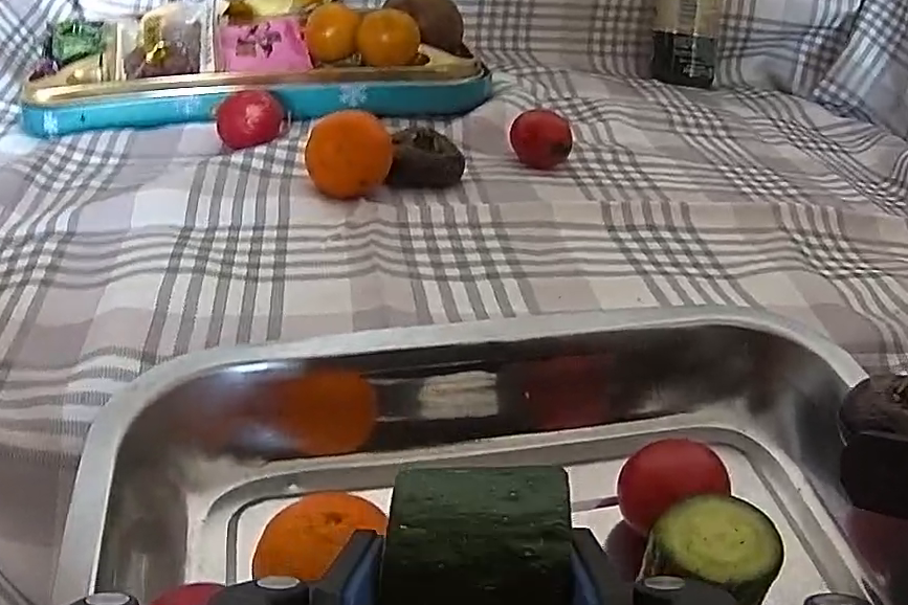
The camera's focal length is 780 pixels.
> If the image were rotated 90 degrees clockwise, would the red fruit at (540, 138) be below or above the orange at (349, 148)?
[A] below
[B] above
A
> If crop_x is updated from the orange at (349, 148)'s center x to the red fruit at (540, 138)'s center x, does the crop move toward the right or left?
[A] right
[B] left
A
